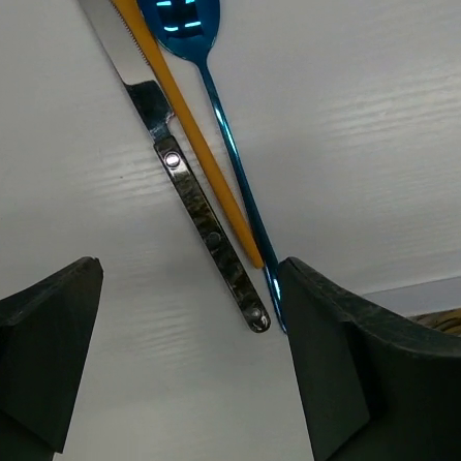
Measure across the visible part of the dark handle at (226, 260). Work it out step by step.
True size ≈ 11.7 cm
Endpoints: (163, 140), (264, 331)
Size in the image = √((264 − 163)² + (331 − 140)²) = 216 px
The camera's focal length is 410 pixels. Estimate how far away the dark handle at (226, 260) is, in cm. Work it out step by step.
Distance = focal length × true size ÷ size in the image = 410 × 11.7 ÷ 216 = 22.2 cm
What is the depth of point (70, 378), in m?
0.121
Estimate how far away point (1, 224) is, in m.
0.230
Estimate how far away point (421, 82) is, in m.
0.209
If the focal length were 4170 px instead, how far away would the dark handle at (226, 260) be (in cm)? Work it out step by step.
Distance = focal length × true size ÷ size in the image = 4170 × 11.7 ÷ 216 = 225.9 cm
